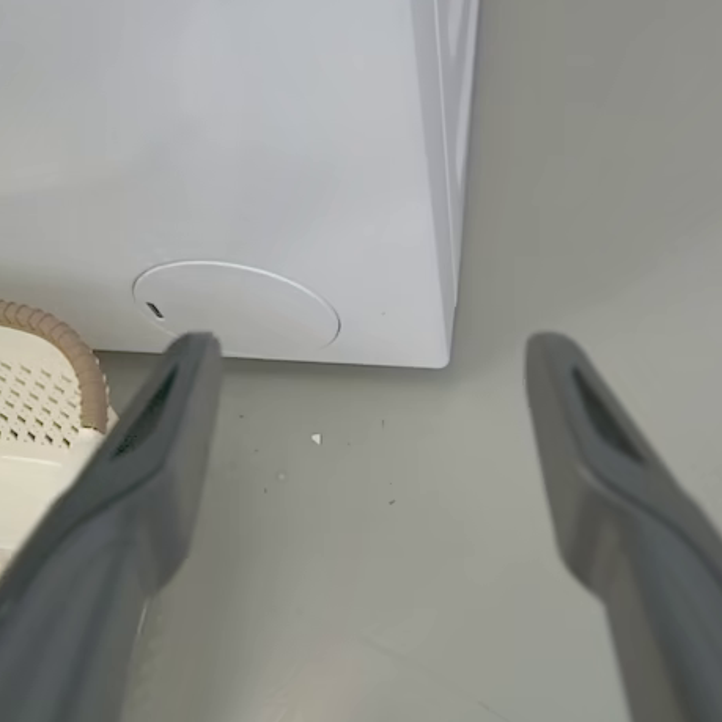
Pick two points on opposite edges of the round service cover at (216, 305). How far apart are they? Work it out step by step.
Real size ~ 11.3 cm
Opposite edges: (132, 289), (339, 330)
Apparent size = sqrt((339 - 132)**2 + (330 - 289)**2) = 211 px
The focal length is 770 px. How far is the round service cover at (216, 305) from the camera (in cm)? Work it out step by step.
Depth = focal length * real size / apparent size = 770 * 11.3 / 211 = 41.2 cm
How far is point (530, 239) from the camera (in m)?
0.530
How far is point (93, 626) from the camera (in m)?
0.070
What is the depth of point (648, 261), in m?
0.506
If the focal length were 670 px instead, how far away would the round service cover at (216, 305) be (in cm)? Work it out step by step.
Depth = focal length * real size / apparent size = 670 * 11.3 / 211 = 35.9 cm
